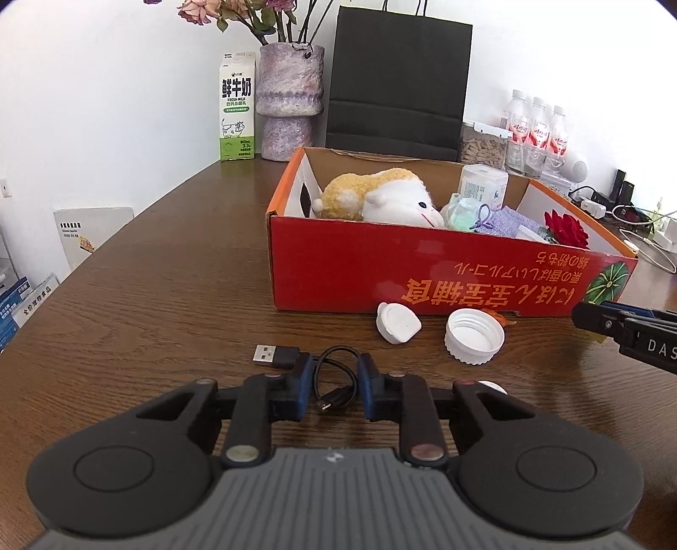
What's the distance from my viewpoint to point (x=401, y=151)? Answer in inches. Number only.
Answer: 21.6
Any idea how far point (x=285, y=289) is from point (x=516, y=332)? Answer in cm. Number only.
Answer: 17.4
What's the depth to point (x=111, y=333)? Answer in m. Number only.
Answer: 0.182
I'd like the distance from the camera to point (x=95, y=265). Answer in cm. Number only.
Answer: 25.0
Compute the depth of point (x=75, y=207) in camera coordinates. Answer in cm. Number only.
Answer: 76.4
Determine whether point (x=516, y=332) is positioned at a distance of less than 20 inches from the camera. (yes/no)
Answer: Yes
